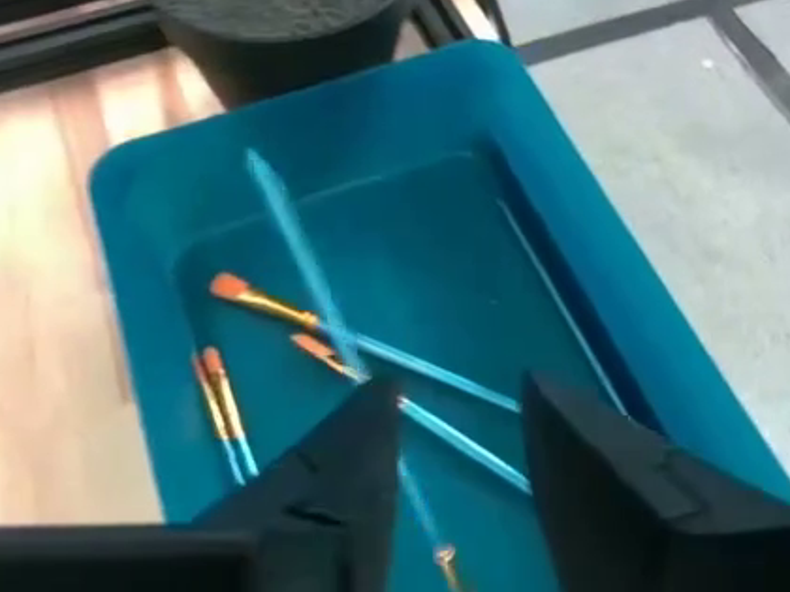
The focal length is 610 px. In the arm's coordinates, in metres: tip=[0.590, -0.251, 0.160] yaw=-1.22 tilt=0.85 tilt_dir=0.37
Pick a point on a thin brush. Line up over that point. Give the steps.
Thin brush: at (478, 453)
Where the gripper would land: (452, 522)
Error right in the picture: about 0.012 m
Error up in the picture: about 0.027 m
Picture right, in the arm's axes = (cos(yaw), sin(yaw)) = (cos(-1.22), sin(-1.22)) = (0.344, -0.939)
Picture up, in the arm's axes = (-sin(yaw), cos(yaw)) = (0.939, 0.344)
Move = error right * picture right + error up * picture up = 0.012 * (0.344, -0.939) + 0.027 * (0.939, 0.344) = (0.029, -0.002) m
New position = tip + move = (0.590, -0.251) + (0.029, -0.002) = (0.619, -0.253) m
Length of the move = sqrt(0.029^2 + (-0.002)^2) = 0.029 m
Lined up before moving (within 0.02 m)? 0.029 >= 0.02, so no
